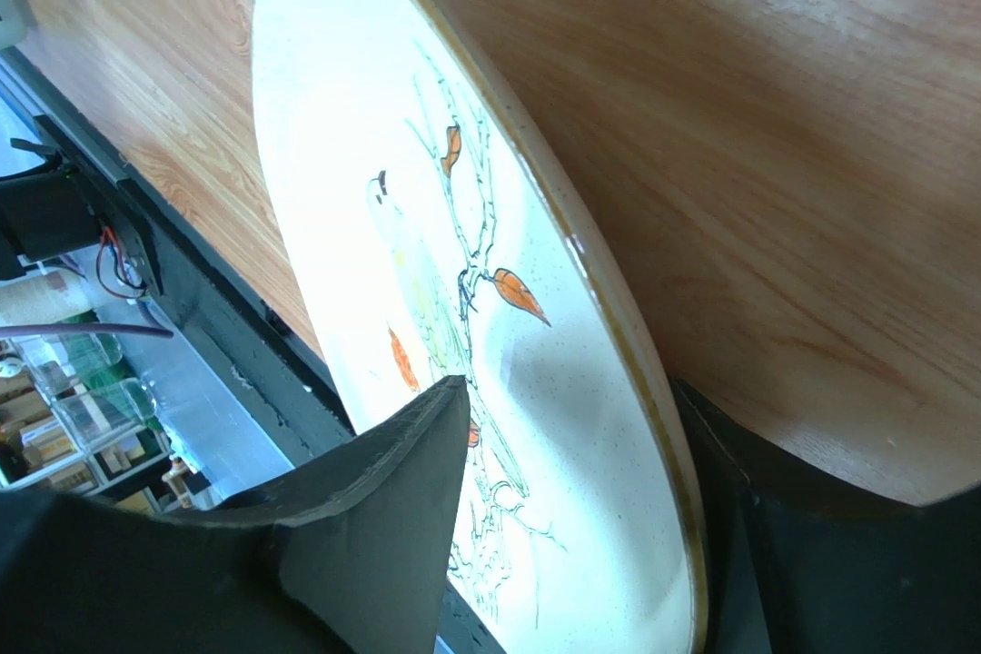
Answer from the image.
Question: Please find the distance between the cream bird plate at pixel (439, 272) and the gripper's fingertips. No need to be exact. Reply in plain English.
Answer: The cream bird plate at pixel (439, 272) sits 48 millimeters from the gripper's fingertips.

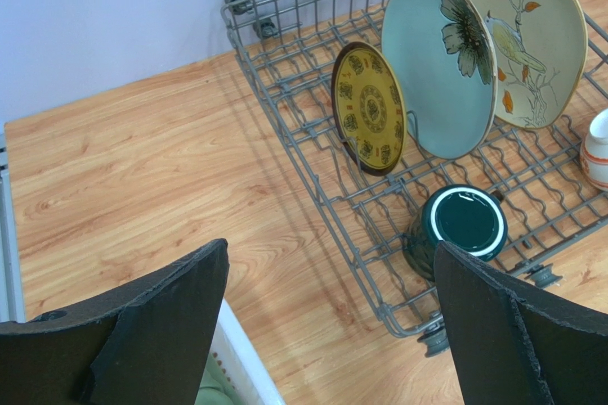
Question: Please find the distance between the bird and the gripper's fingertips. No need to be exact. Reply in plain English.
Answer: The bird sits 391 millimeters from the gripper's fingertips.

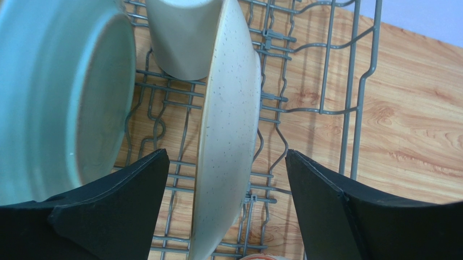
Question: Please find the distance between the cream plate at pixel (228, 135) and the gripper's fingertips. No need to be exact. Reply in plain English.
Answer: The cream plate at pixel (228, 135) sits 43 millimeters from the gripper's fingertips.

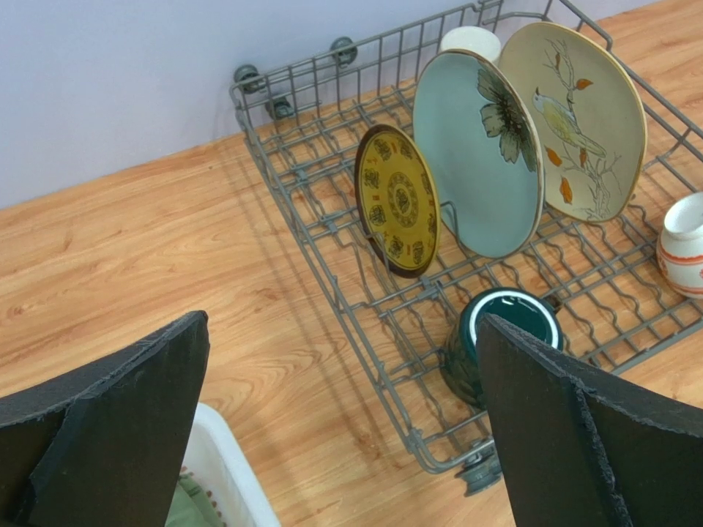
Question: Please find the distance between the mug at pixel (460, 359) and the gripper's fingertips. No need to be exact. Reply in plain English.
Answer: The mug at pixel (460, 359) sits 265 millimeters from the gripper's fingertips.

